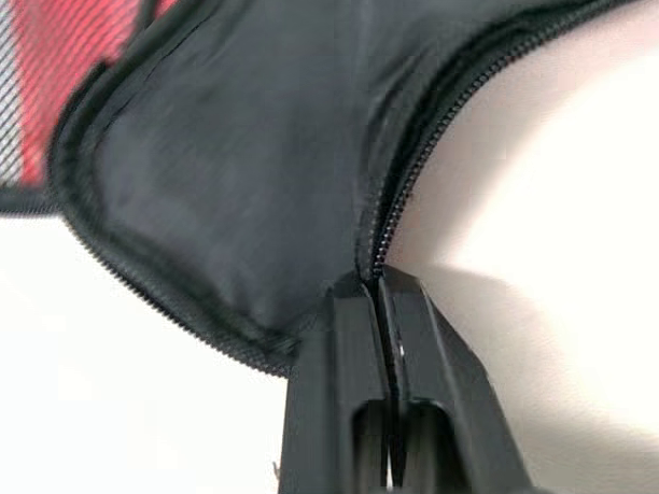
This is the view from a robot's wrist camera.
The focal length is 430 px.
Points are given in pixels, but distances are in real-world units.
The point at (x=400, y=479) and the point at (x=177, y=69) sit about 12.1 cm from each other.
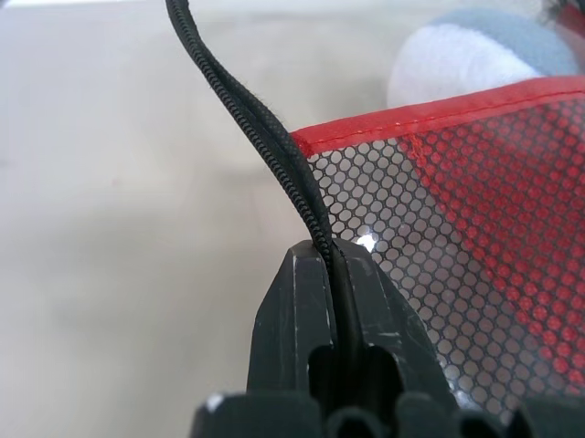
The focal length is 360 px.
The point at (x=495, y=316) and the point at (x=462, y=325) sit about 1.1 cm from each other.
